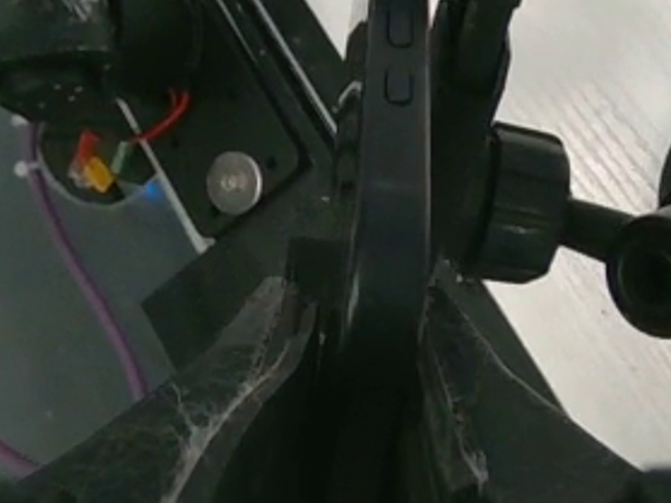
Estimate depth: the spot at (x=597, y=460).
8.0 centimeters
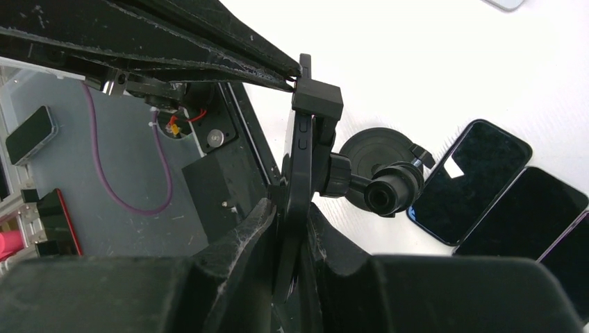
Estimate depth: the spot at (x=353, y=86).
42.0 centimeters
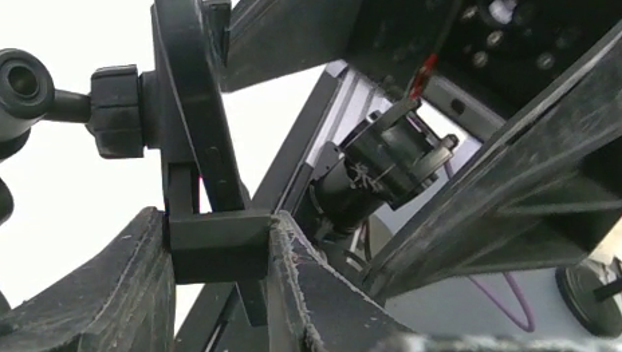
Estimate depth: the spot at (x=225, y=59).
19.4 centimeters
